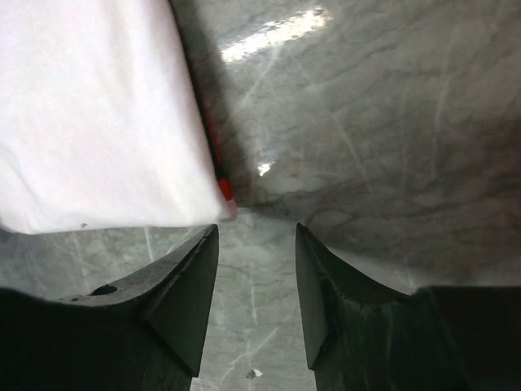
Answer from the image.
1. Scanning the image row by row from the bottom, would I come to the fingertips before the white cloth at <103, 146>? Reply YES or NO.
YES.
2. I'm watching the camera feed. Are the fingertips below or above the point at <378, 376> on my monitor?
Above.
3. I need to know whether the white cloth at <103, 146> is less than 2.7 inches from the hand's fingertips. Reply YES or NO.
NO.
